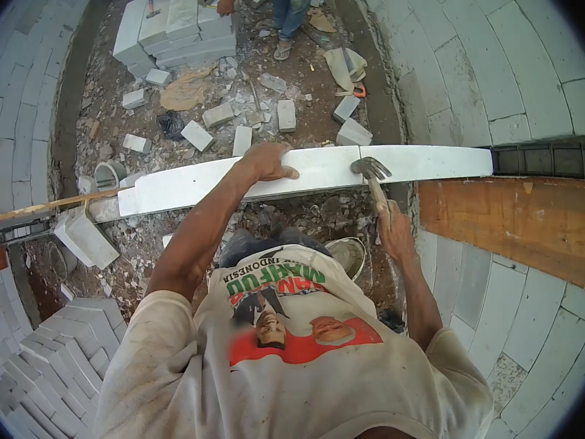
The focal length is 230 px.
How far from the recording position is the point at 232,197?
14.30 inches

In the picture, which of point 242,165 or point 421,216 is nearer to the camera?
point 242,165

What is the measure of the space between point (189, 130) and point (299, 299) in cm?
126.9

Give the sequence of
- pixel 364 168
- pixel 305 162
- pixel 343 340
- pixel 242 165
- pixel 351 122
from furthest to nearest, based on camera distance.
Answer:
pixel 351 122, pixel 305 162, pixel 364 168, pixel 242 165, pixel 343 340

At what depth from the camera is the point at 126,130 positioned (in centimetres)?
121.6

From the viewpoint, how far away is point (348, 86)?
1.307m

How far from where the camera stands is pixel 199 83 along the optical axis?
4.073 feet

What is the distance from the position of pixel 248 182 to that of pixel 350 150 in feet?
0.924

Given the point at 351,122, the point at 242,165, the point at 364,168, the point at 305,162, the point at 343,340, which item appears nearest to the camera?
the point at 343,340

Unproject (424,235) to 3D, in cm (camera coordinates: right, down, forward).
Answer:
(76.5, 9.5, 114.8)

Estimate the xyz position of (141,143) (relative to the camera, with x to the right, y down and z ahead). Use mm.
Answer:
(-963, -490, 1154)

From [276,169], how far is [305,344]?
33.2 cm

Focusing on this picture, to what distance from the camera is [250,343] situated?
0.733 feet

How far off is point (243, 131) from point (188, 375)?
1348mm

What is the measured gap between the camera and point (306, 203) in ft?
4.551

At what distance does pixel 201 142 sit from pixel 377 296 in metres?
1.525

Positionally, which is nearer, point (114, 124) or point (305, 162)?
point (305, 162)

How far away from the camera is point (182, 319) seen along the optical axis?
0.696ft

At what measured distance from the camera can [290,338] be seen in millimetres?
243

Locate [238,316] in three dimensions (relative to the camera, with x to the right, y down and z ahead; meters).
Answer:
(-0.077, 0.141, 0.299)

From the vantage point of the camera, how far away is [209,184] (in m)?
0.510

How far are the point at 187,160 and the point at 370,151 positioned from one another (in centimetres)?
123.7
